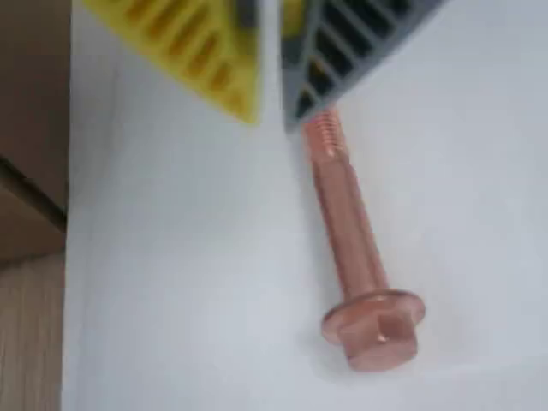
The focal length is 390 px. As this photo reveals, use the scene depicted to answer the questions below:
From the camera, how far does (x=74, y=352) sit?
0.572ft

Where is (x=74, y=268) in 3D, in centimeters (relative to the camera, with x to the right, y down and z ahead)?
(-8.2, 2.9, 17.0)

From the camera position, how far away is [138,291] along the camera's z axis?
17.9cm

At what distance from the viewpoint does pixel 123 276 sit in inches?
6.94

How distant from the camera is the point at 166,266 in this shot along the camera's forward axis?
18.2cm

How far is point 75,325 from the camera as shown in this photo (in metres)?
0.173

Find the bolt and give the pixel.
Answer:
(346,223)

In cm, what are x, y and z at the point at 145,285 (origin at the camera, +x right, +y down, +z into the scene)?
(-5.5, 3.9, 17.9)

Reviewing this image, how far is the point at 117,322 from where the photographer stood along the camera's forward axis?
0.579 feet

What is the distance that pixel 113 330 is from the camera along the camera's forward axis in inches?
6.95

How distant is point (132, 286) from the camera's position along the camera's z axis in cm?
17.8
